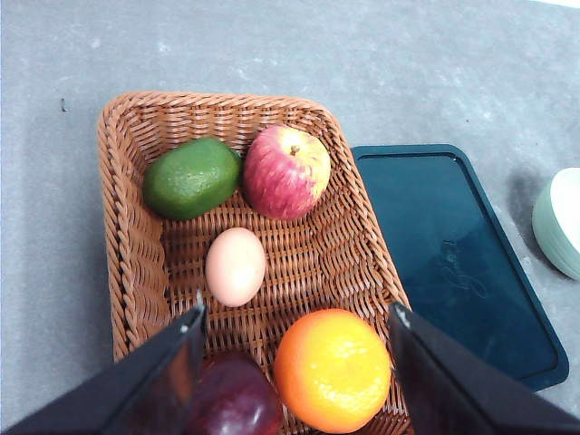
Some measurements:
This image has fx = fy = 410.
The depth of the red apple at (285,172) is 12 inches.
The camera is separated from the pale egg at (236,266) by 12 inches.
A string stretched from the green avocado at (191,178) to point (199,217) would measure 2 inches.
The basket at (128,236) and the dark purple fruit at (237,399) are 5 inches apart.
